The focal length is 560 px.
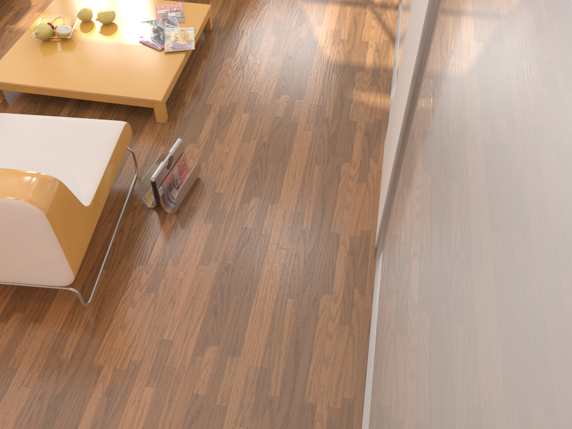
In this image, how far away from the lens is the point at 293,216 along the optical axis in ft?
8.49

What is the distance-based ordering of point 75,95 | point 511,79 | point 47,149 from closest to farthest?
point 511,79 < point 47,149 < point 75,95

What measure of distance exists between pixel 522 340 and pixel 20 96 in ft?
10.7

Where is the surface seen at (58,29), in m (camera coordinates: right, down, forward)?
(-1.31, -1.06, 3.23)

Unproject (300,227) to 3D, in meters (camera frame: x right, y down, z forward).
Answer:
(0.06, 0.06, 2.54)

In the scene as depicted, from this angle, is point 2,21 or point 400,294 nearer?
point 400,294

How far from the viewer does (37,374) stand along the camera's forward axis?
2.05 metres

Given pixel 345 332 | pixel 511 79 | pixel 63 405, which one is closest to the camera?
pixel 511 79

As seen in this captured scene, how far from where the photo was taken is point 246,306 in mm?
2261

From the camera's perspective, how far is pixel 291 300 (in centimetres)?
228

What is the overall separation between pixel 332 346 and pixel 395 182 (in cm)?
66

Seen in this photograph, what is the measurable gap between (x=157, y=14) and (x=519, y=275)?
11.0ft

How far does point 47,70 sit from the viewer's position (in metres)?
3.07

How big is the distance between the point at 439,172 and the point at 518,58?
0.46 metres

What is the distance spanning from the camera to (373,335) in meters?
2.13

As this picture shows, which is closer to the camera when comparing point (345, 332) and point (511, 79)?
point (511, 79)

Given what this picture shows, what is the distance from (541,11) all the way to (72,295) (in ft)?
6.92

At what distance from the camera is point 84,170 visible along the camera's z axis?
2.26 meters

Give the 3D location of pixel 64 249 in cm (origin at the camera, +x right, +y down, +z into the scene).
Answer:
(-77, 12, 194)

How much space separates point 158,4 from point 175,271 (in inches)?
78.3

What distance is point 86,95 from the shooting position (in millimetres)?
2960

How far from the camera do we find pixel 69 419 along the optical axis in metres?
1.94

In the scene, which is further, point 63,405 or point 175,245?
point 175,245
